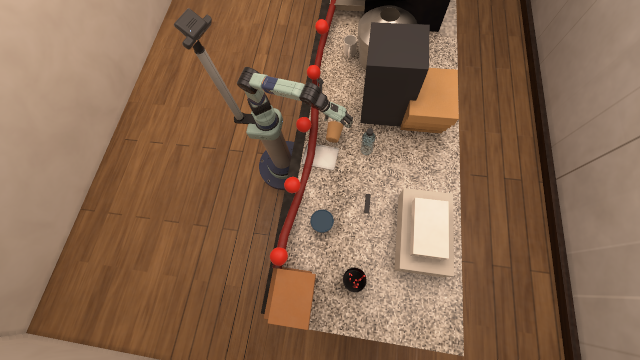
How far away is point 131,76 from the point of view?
312.7cm

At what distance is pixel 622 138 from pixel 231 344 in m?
3.034

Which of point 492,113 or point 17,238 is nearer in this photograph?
point 17,238

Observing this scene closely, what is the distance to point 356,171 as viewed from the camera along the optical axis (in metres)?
1.514

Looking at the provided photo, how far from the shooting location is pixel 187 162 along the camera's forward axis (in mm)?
2799

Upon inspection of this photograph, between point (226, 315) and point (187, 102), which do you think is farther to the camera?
point (187, 102)

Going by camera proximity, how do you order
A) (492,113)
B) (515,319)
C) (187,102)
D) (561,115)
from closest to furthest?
(515,319) → (561,115) → (492,113) → (187,102)

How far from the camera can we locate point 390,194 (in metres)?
1.457

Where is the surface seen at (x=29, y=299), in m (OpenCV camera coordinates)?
(-2.364, 0.973, 2.352)

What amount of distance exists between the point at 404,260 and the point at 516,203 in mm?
1785

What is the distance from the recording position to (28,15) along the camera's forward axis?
6.986 ft

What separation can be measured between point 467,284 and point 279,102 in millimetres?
2354

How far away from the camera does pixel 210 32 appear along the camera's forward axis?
3382 millimetres

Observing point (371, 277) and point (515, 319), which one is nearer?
point (371, 277)

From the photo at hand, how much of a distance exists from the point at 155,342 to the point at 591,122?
12.026ft

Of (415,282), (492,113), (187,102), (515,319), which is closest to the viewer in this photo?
(415,282)

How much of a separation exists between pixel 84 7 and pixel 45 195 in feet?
5.446

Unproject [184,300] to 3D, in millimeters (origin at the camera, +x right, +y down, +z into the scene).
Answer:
(-1104, 981, 2354)

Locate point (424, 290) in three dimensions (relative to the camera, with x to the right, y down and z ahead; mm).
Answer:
(467, 494, 1291)

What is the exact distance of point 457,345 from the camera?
3.965 ft

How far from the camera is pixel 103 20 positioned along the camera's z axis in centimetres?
272.8

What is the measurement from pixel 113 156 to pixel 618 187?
4091 mm

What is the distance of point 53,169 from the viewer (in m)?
2.427
